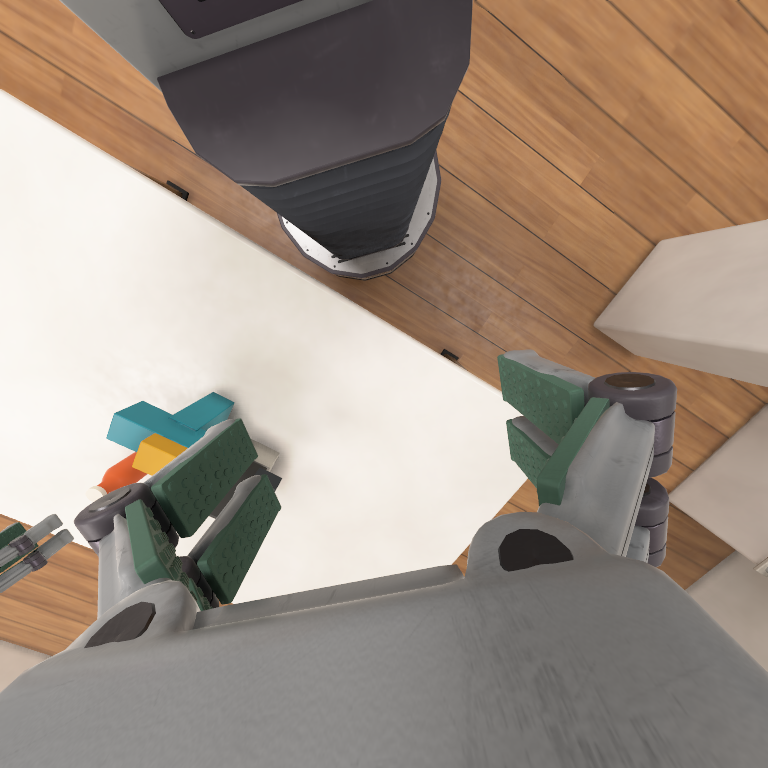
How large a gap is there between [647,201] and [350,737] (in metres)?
1.823

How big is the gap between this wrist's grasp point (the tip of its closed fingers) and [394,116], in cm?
34.6

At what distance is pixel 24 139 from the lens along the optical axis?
463mm

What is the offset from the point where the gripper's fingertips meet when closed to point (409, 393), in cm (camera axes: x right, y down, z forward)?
(5.7, -0.4, 47.2)

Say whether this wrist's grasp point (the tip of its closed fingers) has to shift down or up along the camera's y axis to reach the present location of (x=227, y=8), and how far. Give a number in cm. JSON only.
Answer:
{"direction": "up", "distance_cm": 34.5}

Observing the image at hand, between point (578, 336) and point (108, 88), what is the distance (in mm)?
2244

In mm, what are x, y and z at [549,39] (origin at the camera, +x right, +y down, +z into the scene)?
(615, -1281, 1039)

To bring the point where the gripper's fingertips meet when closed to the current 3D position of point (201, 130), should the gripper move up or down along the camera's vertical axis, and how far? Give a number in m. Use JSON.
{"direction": "up", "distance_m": 0.293}

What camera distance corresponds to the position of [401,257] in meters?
1.033

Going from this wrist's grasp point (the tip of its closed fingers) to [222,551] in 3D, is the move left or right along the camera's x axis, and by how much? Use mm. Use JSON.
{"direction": "left", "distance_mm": 54}

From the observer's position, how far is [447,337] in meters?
1.379

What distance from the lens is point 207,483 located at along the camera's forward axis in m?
0.097

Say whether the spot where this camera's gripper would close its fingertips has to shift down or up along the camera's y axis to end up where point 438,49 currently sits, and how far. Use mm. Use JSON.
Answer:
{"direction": "up", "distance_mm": 354}

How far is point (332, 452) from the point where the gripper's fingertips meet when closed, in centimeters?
54.6

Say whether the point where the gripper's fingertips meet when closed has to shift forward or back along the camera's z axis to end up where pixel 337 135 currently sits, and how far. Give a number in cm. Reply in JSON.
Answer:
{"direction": "forward", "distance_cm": 17.0}

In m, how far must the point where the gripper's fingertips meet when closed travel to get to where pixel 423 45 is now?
0.389

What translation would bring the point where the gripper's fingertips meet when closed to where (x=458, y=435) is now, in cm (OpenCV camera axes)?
(17.0, 9.1, 50.2)

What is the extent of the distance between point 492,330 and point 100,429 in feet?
4.688

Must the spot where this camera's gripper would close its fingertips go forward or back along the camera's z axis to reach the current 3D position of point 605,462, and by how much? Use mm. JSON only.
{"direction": "back", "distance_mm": 76}

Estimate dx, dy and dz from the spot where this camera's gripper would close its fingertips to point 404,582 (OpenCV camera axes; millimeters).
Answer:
(5, 3, -88)
